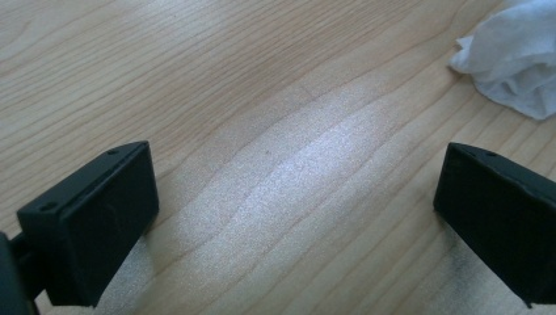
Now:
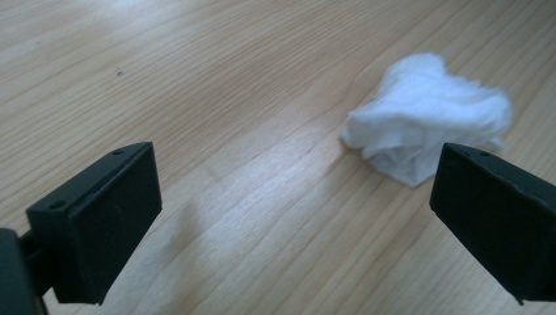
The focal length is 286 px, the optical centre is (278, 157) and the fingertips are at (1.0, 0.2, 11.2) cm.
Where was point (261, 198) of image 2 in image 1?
[363, 120]
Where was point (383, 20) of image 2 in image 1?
out of view
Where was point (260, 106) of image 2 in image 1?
[356, 30]
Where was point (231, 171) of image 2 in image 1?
[328, 91]
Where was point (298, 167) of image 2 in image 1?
[402, 92]
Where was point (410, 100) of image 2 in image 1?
out of view
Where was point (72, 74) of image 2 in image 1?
out of view
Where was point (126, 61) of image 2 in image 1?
out of view
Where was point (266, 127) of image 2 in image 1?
[364, 51]
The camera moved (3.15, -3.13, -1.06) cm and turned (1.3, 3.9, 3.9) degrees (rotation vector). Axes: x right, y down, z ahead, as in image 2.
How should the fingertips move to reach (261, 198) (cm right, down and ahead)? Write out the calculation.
Match in image 1: (363, 120)
Lens distortion: small
Without the rotation = (363, 120) rotated by (-1.3, -3.9, -3.9) degrees = (340, 122)
Disparity in x = 340 - 261 = 79 px
Pixels from centre = 340 - 278 = 62 px
Depth = (focal length × move right - pixels from centre × move ahead) / disparity = (286 × 3.15 - 62 × (-1.06)) / 79 = (900.9 - (-65.72)) / 79 = 966.62 / 79 = 12.2 cm
Right of the camera = (x - centre x) × depth / focal length = (261 - 278) × 12.2 / 286 = -0.7 cm
Down from the camera = (y - centre y) × depth / focal length = (198 - 157) × 12.2 / 286 = 1.7 cm
From the fingertips = (right, down, depth) - fingertips = (-0.7, 1.7, 12.2) - (1.0, 0.2, 11.2) = (-1.7, 1.5, 1.0) cm
Is that point where the fingertips would close? no
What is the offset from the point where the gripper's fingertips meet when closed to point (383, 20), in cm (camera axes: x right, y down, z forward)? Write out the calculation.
Match in image 1: out of view, so can't triangulate
Estimated depth ≈ 17.3 cm
Right of the camera = (x - centre x) × depth / focal length = (383 - 278) × 17.3 / 286 = 6.4 cm
Down from the camera = (y - centre y) × depth / focal length = (20 - 157) × 17.3 / 286 = -8.3 cm
From the fingertips = (right, down, depth) - fingertips = (6.4, -8.3, 17.3) - (1.0, 0.2, 11.2) = (5.4, -8.5, 6.1) cm
Is that point where the fingertips would close? no
